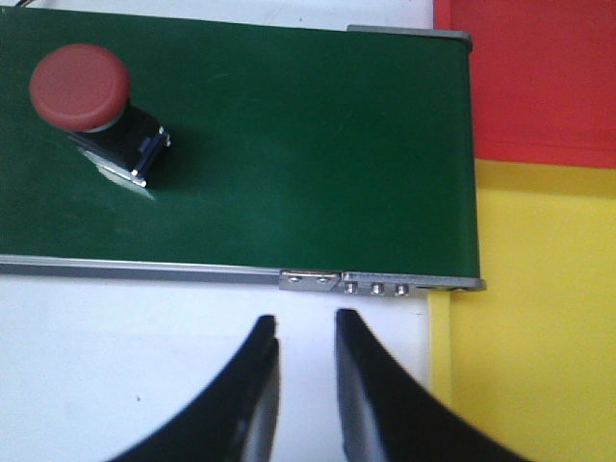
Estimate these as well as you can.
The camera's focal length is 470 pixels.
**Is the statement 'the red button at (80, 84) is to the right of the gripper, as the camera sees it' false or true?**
false

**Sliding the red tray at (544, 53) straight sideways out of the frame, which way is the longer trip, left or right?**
left

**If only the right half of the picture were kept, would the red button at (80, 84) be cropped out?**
yes

